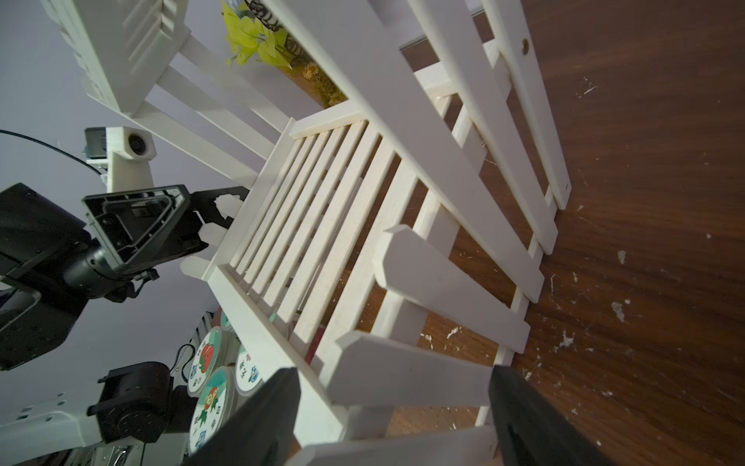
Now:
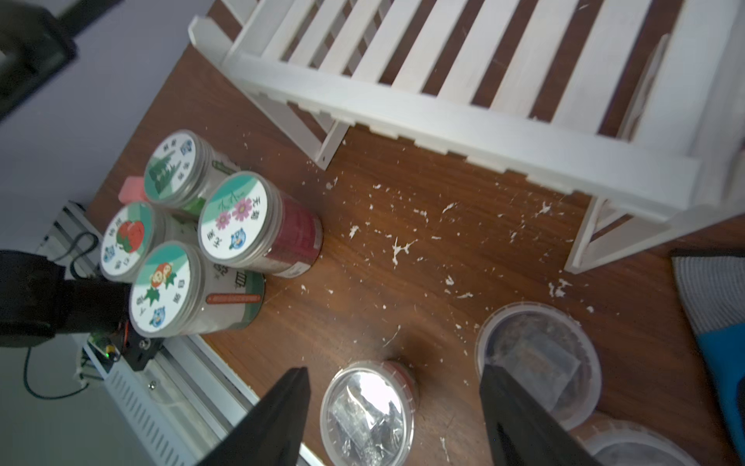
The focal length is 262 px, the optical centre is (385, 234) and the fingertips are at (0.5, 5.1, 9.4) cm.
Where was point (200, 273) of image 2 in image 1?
[228, 403]
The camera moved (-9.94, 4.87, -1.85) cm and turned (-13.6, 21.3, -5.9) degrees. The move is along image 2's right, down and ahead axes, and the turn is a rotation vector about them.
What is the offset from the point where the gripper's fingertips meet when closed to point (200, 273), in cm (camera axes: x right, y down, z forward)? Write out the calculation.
Match in image 1: (228, 403)
Lens distortion: small
Corrected for the turn = (228, 403) rotated by (13.6, -21.3, 5.9) degrees = (66, 344)
Parallax in x = 66 − 200 = -134 px
Pixels from centre = 66 − 385 = -319 px
Depth = (focal length × move right − pixels from centre × move ahead) / parallax = (262 × (-9.94) − (-319) × (-1.85)) / (-134) = (-2604.28 − 590.15) / (-134) = -3194.43 / (-134) = 23.8 cm
Right of the camera ≈ -17.0 cm
Down from the camera ≈ 3.3 cm
From the fingertips = (right, down, depth) − fingertips = (-17.0, 3.3, 23.8) − (0.5, 5.1, 9.4) = (-17.5, -1.8, 14.4) cm
Would closing now pinch that exact spot? no
